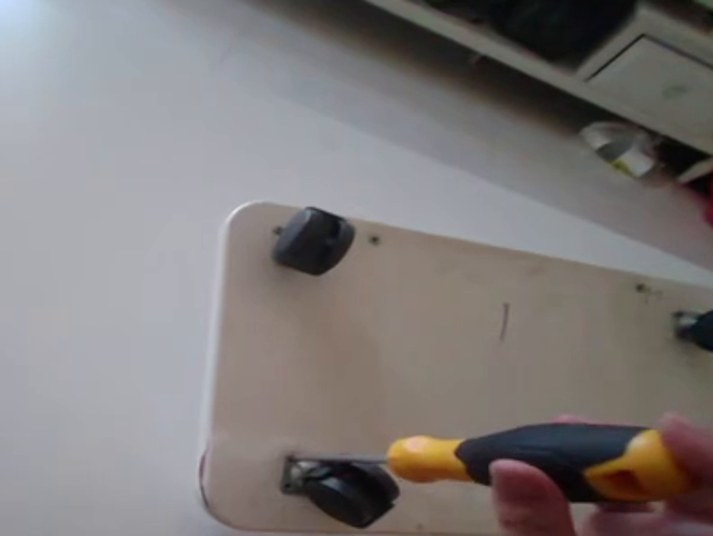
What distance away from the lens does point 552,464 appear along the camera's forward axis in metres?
0.183

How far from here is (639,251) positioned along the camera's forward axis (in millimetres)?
936

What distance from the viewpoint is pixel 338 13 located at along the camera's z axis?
6.510 ft

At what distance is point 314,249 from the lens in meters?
0.358

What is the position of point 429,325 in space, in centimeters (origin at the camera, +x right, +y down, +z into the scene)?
(4.9, 5.5, 43.0)

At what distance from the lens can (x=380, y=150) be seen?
1461mm

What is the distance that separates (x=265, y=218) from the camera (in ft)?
1.308

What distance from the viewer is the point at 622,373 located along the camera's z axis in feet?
1.654

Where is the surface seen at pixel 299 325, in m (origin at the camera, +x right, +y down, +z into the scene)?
(-0.036, 0.048, 0.372)

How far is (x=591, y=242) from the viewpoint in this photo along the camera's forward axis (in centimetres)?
90.9

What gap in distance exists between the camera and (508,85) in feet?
7.075
